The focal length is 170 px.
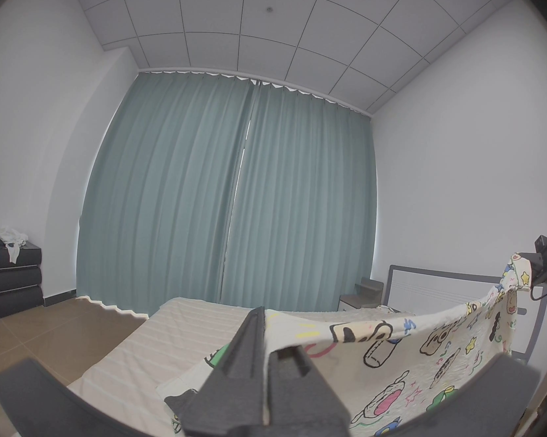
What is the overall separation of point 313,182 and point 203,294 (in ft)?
5.14

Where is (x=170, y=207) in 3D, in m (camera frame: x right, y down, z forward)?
(-0.964, -0.110, 1.444)

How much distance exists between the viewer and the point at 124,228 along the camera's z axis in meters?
1.32

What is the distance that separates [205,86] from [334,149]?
174.6 centimetres

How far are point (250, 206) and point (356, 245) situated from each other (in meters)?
1.26

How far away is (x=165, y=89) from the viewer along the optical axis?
154.7 centimetres

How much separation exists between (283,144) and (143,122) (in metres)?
1.61

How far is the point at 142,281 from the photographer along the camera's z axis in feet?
4.28

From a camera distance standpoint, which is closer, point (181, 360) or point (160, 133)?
point (181, 360)

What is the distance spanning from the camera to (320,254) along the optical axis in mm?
1702

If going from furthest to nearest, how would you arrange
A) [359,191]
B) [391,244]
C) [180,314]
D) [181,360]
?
[359,191], [391,244], [180,314], [181,360]

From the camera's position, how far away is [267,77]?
179.9cm

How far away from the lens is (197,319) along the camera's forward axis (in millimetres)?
891

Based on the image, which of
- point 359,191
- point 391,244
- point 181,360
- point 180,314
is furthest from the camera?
point 359,191

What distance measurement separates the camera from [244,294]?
4.886 feet

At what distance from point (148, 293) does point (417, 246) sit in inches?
101.35

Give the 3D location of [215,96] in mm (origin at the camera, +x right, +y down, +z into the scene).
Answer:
(-653, -1424, 1668)

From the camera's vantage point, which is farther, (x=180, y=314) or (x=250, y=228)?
(x=250, y=228)

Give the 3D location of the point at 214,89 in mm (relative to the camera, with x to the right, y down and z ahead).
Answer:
(-680, -1548, 1675)

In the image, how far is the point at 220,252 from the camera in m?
1.48

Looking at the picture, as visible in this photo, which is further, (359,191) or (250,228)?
(359,191)

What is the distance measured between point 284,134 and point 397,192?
4.593 ft

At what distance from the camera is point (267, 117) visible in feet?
5.79
